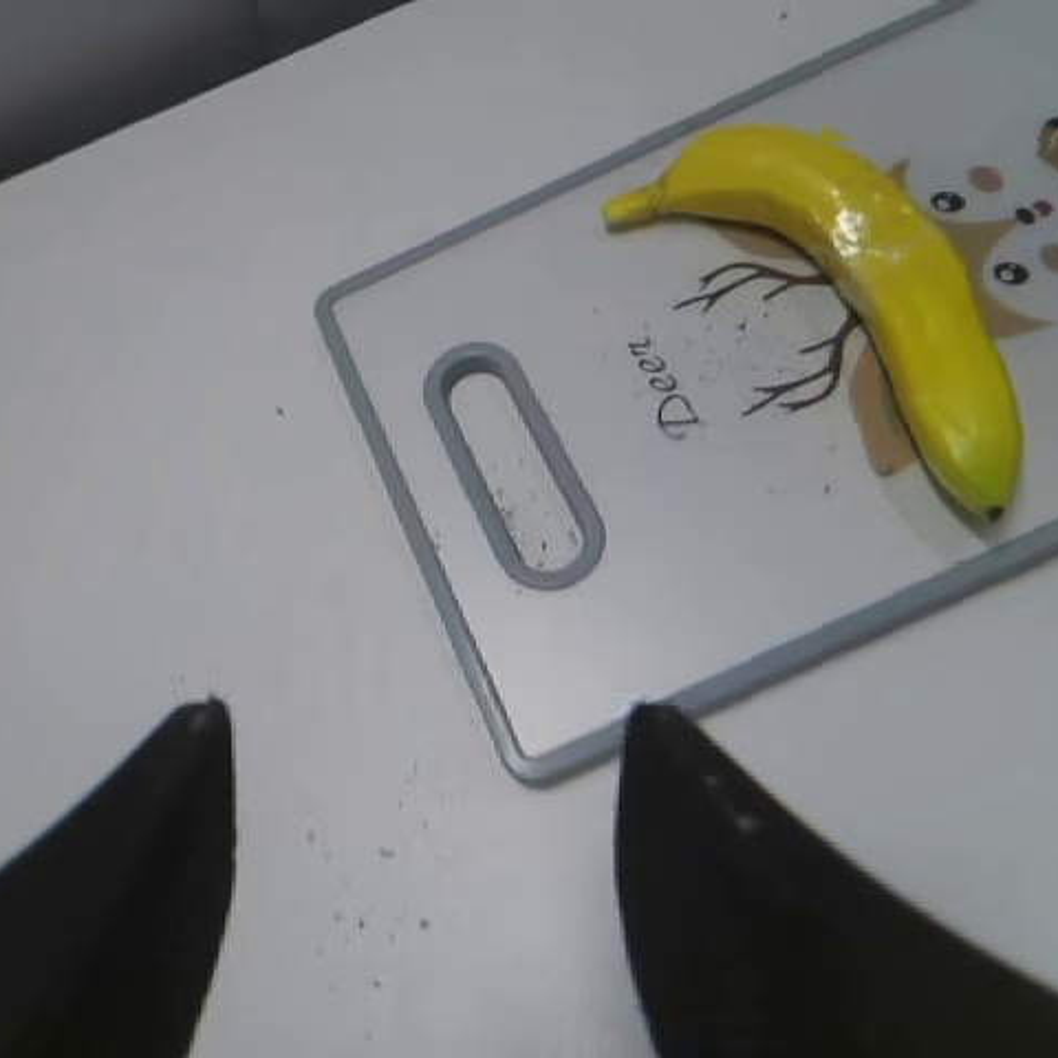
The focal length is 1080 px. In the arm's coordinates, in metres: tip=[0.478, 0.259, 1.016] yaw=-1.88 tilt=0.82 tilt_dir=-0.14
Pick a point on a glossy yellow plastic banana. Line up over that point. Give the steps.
Glossy yellow plastic banana: pixel (787, 181)
Where the gripper would land: (556, 944)
Offset right in the picture ≈ 0.100 m
Offset up in the picture ≈ 0.259 m
Picture right, in the arm's axes = (cos(yaw), sin(yaw)) = (cos(-1.88), sin(-1.88)) = (-0.304, -0.953)
Picture up, in the arm's axes = (-sin(yaw), cos(yaw)) = (0.953, -0.304)
Move = offset right × picture right + offset up × picture up = 0.100 × (-0.304, -0.953) + 0.259 × (0.953, -0.304) = (0.216, -0.174) m
Goal = tip + move = (0.478, 0.259) + (0.216, -0.174) = (0.694, 0.085) m
Length of the move = √(0.216² + (-0.174)²) = 0.277 m
Lined up already (within 0.02 m)? 0.277 ≥ 0.02, so no
